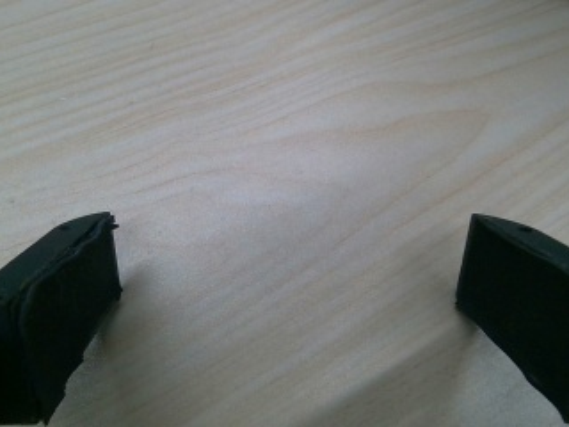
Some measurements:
Which object, the surface at 518,116 or the surface at 342,303, has more distance to the camera?
=> The surface at 518,116
i need the depth for the surface at 441,273
Write numbers in words.
=> Eleven centimetres
From the camera's point of view, is the surface at 489,237 more than 3 centimetres away?
=> Yes
Which is the more distant of the surface at 253,399 and the surface at 329,111?
=> The surface at 329,111
Depth estimate for the surface at 136,56, please. Write numbers in words.
=> Thirteen centimetres
Now find how far the surface at 253,399 is from the surface at 342,303. Write numbers in words.
=> Three centimetres
